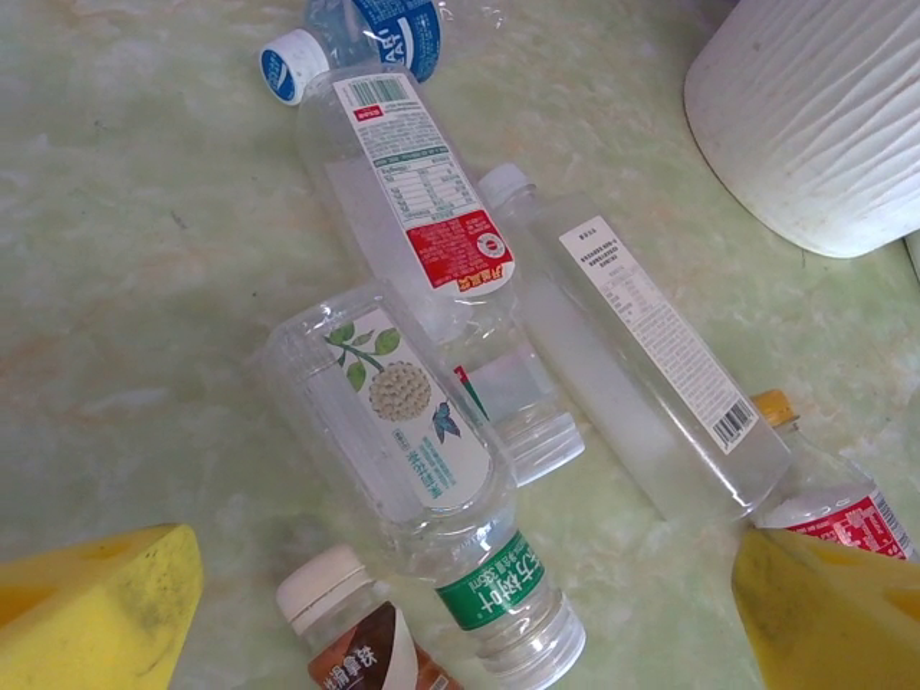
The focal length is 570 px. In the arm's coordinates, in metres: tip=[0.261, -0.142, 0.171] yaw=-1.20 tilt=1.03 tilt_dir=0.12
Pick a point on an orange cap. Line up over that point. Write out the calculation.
Orange cap: at (774, 406)
Where the gripper would land: (335, 576)
Error right in the picture ≈ 0.219 m
Error up in the picture ≈ 0.092 m
Picture right, in the arm's axes = (cos(yaw), sin(yaw)) = (cos(-1.20), sin(-1.20)) = (0.362, -0.932)
Picture up, in the arm's axes = (-sin(yaw), cos(yaw)) = (0.932, 0.362)
Move = error right × picture right + error up × picture up = 0.219 × (0.362, -0.932) + 0.092 × (0.932, 0.362) = (0.165, -0.171) m
Goal = tip + move = (0.261, -0.142) + (0.165, -0.171) = (0.426, -0.313) m
Distance to move = √(0.165² + (-0.171)²) = 0.238 m
Lined up before moving (within 0.02 m)? 0.238 ≥ 0.02, so no
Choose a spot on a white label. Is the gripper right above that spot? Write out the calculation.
White label: at (666, 337)
Where the gripper would land: (335, 576)
Error right in the picture ≈ 0.138 m
Error up in the picture ≈ 0.108 m
Picture right, in the arm's axes = (cos(yaw), sin(yaw)) = (cos(-1.20), sin(-1.20)) = (0.362, -0.932)
Picture up, in the arm's axes = (-sin(yaw), cos(yaw)) = (0.932, 0.362)
Move = error right × picture right + error up × picture up = 0.138 × (0.362, -0.932) + 0.108 × (0.932, 0.362) = (0.151, -0.090) m
Goal = tip + move = (0.261, -0.142) + (0.151, -0.090) = (0.412, -0.232) m
Distance to move = √(0.151² + (-0.090)²) = 0.176 m
Lined up (within 0.02 m)? 0.176 ≥ 0.02, so no
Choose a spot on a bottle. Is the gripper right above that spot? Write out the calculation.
Bottle: at (687, 434)
Where the gripper would land: (335, 576)
Error right in the picture ≈ 0.148 m
Error up in the picture ≈ 0.065 m
Picture right, in the arm's axes = (cos(yaw), sin(yaw)) = (cos(-1.20), sin(-1.20)) = (0.362, -0.932)
Picture up, in the arm's axes = (-sin(yaw), cos(yaw)) = (0.932, 0.362)
Move = error right × picture right + error up × picture up = 0.148 × (0.362, -0.932) + 0.065 × (0.932, 0.362) = (0.114, -0.114) m
Goal = tip + move = (0.261, -0.142) + (0.114, -0.114) = (0.375, -0.256) m
Distance to move = √(0.114² + (-0.114)²) = 0.161 m
Lined up (within 0.02 m)? 0.161 ≥ 0.02, so no
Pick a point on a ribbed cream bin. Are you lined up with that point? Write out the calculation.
Ribbed cream bin: at (802, 89)
Where the gripper would land: (335, 576)
Error right in the picture ≈ 0.255 m
Error up in the picture ≈ 0.296 m
Picture right, in the arm's axes = (cos(yaw), sin(yaw)) = (cos(-1.20), sin(-1.20)) = (0.362, -0.932)
Picture up, in the arm's axes = (-sin(yaw), cos(yaw)) = (0.932, 0.362)
Move = error right × picture right + error up × picture up = 0.255 × (0.362, -0.932) + 0.296 × (0.932, 0.362) = (0.368, -0.131) m
Goal = tip + move = (0.261, -0.142) + (0.368, -0.131) = (0.629, -0.273) m
Distance to move = √(0.368² + (-0.131)²) = 0.391 m
Lined up (within 0.02 m)? 0.391 ≥ 0.02, so no
